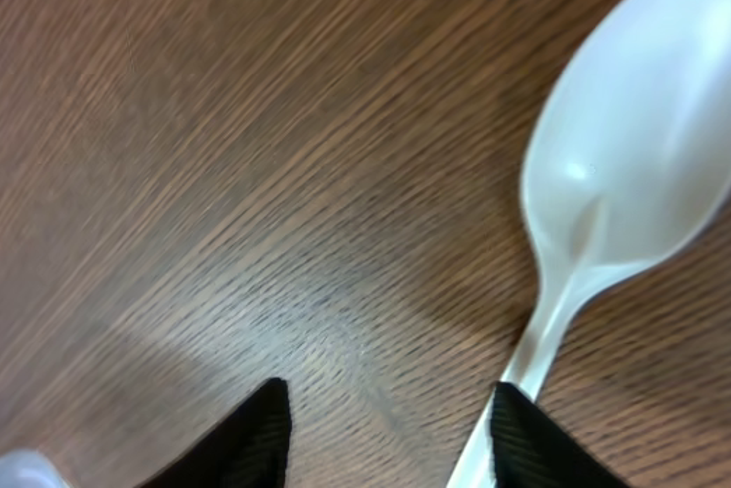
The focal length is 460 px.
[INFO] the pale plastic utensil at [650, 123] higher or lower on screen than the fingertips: higher
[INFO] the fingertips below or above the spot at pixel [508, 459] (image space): above
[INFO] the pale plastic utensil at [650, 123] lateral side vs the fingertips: right
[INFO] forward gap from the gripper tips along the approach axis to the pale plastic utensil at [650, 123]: 2.4 cm
